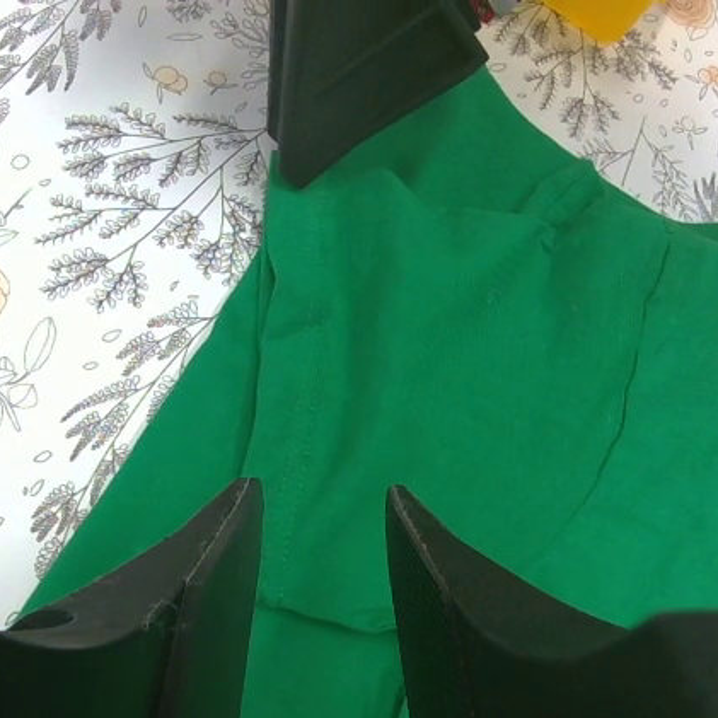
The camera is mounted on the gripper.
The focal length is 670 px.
At which pixel can you see a green cloth, and how far away, in centimetres? Answer "skip" if you can't see it. (509, 341), 26 cm
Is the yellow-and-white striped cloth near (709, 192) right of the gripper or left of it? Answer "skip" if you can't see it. skip
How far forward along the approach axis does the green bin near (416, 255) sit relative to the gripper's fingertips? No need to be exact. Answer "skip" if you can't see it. skip
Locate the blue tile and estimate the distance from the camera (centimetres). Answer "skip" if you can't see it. skip
